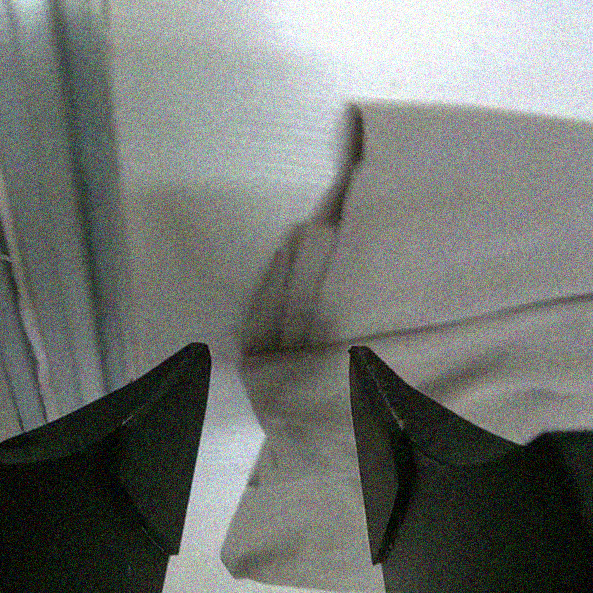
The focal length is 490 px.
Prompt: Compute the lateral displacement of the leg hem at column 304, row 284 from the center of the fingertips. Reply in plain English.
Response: Roughly 0.8 cm right.

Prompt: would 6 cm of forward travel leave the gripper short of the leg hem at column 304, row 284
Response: No.

